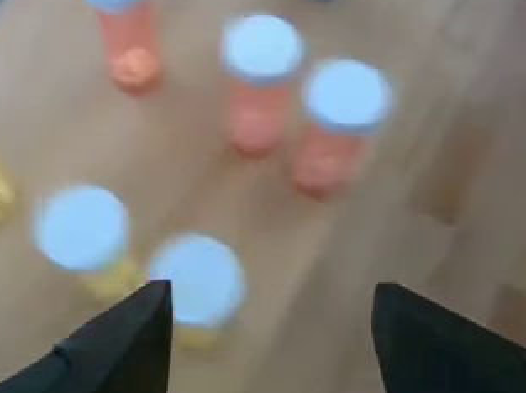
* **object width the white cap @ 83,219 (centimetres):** 2.8
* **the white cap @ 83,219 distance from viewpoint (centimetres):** 16.4
